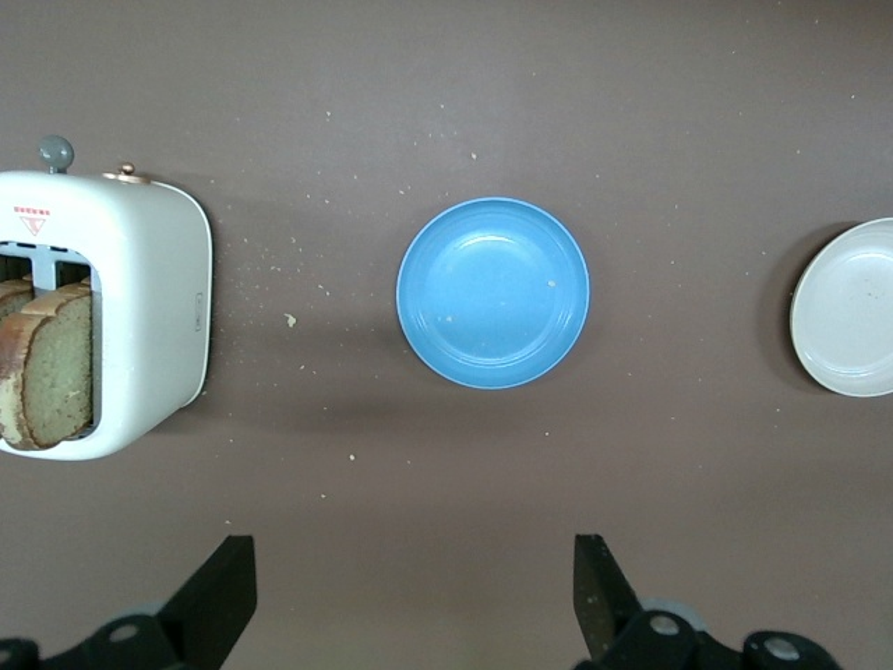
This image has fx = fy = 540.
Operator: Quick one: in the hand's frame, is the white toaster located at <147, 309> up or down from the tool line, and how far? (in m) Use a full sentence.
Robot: In the gripper's own frame, the vertical correction needed to align with the white toaster located at <147, 309> is 0.064 m up.
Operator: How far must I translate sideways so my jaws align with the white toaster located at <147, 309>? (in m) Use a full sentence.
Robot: For the fingers to line up with the white toaster located at <147, 309>, the hand should shift 0.231 m to the left.
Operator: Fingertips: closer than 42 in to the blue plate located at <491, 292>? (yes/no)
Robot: yes
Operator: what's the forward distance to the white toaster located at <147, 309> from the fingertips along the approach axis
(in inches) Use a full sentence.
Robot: For the fingertips to be even with the white toaster located at <147, 309>, the arm must advance 10.5 in.
